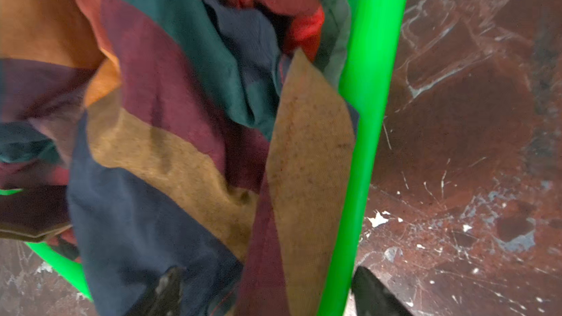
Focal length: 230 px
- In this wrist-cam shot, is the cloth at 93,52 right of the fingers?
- Nope
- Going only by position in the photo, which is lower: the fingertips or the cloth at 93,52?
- The fingertips
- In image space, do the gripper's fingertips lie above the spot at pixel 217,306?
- Yep
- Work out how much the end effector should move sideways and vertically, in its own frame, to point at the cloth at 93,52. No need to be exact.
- 4 in to the left and 3 in up
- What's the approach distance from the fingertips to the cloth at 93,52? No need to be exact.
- About 3 in
